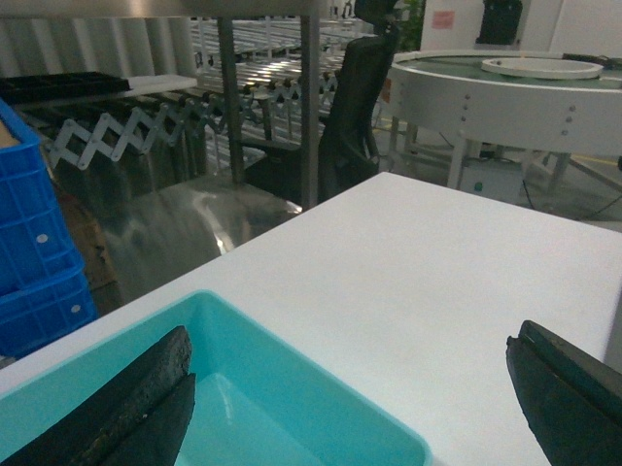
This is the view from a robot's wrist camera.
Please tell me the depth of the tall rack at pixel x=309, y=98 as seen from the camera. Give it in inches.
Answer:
about 43.8 inches
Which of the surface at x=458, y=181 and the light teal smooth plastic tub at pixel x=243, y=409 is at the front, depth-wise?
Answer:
the light teal smooth plastic tub at pixel x=243, y=409
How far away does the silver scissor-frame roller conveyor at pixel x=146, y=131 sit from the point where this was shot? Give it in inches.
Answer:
about 56.9 inches
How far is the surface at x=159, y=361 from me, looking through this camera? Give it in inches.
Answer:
about 3.3 inches
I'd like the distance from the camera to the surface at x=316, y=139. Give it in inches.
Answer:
about 47.2 inches
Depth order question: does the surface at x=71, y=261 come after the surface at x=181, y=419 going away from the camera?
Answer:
yes
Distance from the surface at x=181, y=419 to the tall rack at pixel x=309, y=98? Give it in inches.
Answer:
about 43.8 inches
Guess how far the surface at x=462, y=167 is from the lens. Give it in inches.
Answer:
about 68.9 inches
